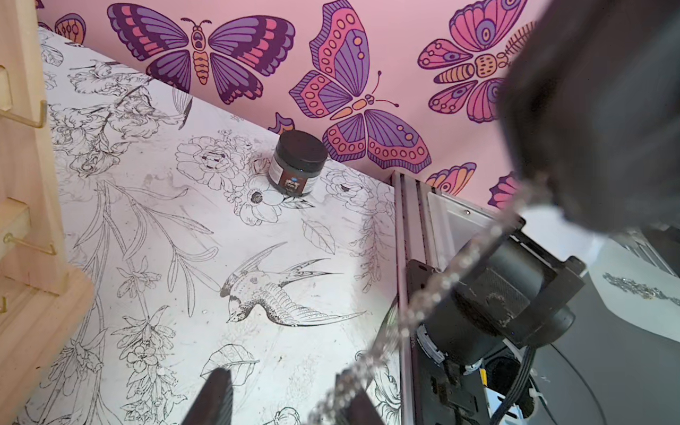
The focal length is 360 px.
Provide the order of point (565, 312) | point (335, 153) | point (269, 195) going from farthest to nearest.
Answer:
point (335, 153) > point (269, 195) > point (565, 312)

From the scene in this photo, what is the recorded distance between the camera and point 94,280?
0.942 ft

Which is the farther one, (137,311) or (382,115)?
(382,115)

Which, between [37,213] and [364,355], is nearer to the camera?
[37,213]

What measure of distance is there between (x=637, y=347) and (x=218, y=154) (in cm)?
62.0

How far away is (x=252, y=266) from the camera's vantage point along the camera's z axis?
0.377m

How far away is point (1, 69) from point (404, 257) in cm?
44.3

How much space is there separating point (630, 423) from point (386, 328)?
28.2 cm

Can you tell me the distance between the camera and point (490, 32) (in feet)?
1.713

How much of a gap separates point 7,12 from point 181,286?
0.238 metres

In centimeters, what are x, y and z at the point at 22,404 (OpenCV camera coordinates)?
(-20.4, 11.6, 20.8)

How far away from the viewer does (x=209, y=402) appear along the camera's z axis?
7.9 centimetres

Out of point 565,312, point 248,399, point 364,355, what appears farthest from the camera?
point 364,355

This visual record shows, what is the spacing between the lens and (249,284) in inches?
14.11

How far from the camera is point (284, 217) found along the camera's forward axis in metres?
0.453

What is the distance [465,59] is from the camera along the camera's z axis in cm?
54.5

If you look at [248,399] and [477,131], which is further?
[477,131]

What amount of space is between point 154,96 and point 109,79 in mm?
71

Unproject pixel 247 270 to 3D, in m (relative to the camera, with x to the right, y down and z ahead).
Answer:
(-0.100, 0.057, 0.370)

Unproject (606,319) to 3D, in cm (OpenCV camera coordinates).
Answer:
(36.6, 13.8, 57.8)

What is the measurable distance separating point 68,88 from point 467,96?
589mm

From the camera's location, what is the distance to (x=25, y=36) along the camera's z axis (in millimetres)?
149

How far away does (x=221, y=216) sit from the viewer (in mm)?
405
